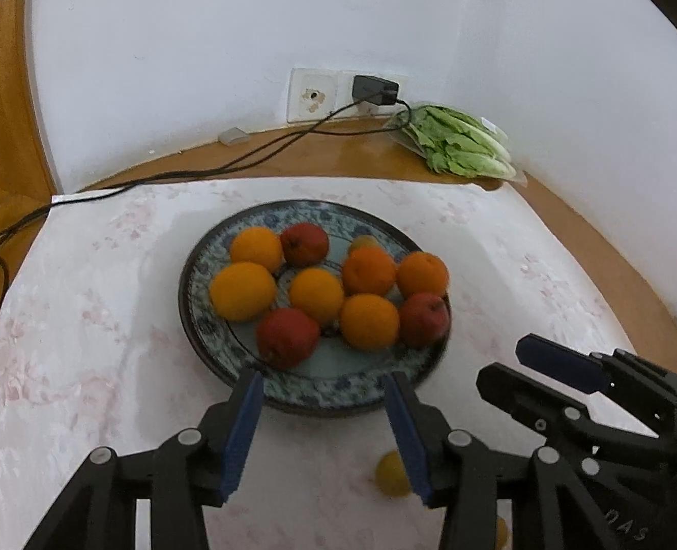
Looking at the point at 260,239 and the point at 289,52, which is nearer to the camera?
the point at 260,239

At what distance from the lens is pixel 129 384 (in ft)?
0.450

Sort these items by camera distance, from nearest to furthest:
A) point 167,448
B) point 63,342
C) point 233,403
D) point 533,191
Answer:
point 167,448 < point 233,403 < point 63,342 < point 533,191

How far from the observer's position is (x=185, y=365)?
0.155 m

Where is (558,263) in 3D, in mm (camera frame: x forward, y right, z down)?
(298, 257, -19)

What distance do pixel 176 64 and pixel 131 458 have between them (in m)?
0.375

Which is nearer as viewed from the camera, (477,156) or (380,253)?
(380,253)

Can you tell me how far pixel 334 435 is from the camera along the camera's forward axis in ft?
0.477

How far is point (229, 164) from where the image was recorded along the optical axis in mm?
317

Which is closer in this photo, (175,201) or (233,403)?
(233,403)

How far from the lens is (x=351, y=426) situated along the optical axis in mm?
151

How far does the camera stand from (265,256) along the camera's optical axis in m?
0.184

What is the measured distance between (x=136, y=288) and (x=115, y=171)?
0.693ft

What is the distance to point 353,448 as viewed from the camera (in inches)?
5.61

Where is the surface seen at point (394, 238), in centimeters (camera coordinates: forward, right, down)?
(24.3, 4.4, -2.9)

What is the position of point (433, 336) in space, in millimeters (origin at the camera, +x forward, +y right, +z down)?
(169, 54, 34)

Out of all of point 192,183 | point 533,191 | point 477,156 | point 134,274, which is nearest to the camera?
point 134,274

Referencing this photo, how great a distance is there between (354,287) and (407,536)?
145 millimetres

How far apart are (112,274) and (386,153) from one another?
0.363 meters

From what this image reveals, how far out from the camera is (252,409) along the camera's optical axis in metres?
0.094

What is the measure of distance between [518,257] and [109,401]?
0.367 m

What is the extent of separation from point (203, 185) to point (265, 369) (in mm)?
216

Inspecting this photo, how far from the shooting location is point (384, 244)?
24.4 cm
